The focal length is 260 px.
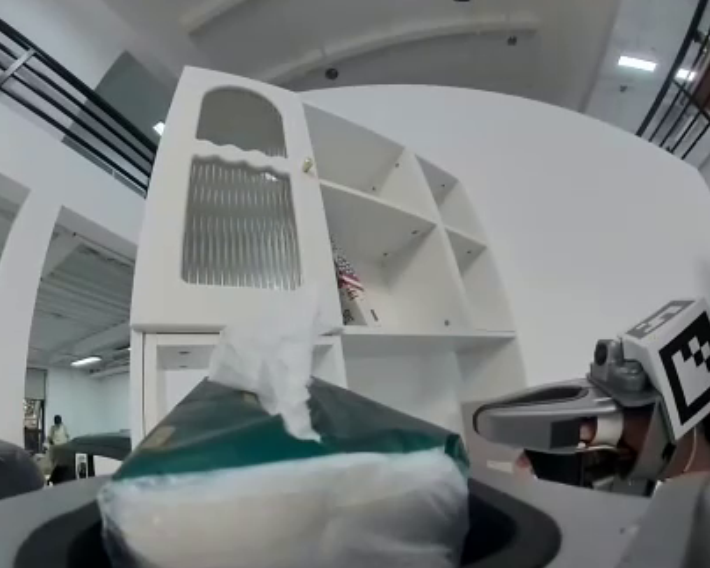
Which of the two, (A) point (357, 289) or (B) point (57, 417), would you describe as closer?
(A) point (357, 289)

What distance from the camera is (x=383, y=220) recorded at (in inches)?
27.92

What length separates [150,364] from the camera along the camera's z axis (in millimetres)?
236

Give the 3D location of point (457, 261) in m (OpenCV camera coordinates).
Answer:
(0.374, -0.089, 0.987)

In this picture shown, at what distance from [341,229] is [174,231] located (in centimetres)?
44.7

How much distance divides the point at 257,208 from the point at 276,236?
60 millimetres

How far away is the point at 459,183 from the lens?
1.053m

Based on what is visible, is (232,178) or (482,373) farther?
(482,373)

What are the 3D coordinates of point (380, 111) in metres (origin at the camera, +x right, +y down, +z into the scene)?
(0.197, -1.104, 1.651)

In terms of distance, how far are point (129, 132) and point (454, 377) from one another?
317.4cm

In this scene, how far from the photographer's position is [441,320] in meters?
0.724

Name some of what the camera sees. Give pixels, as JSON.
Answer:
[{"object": "loose tissue sheet", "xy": [275, 357]}]

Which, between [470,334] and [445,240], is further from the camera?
[445,240]

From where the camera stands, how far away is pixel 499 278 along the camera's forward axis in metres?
0.888

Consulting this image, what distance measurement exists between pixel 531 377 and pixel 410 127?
1.386m

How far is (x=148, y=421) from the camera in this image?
0.680 ft

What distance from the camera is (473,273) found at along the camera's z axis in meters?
0.970

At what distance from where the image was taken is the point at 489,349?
0.884m
